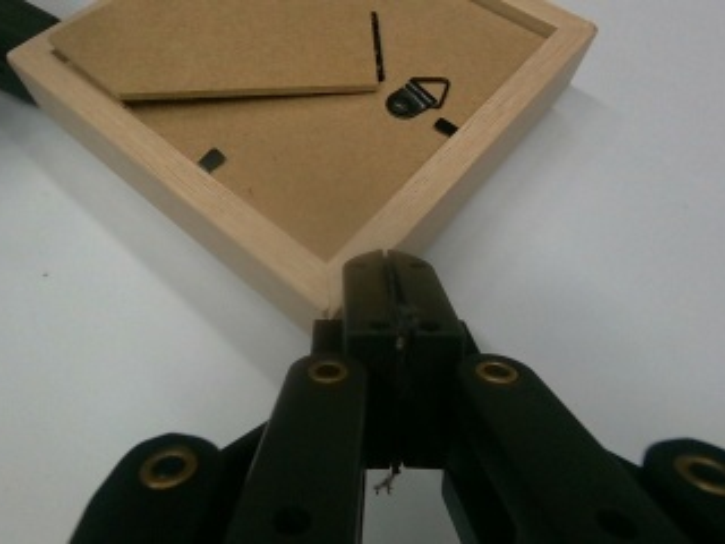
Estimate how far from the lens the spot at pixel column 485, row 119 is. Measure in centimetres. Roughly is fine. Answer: 13
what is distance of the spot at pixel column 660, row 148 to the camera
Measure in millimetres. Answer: 168
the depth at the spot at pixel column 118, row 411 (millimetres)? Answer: 119
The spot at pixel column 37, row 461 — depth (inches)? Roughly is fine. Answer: 4
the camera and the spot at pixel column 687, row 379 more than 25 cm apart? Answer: No
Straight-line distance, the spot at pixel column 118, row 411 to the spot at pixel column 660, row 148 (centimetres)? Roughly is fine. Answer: 18
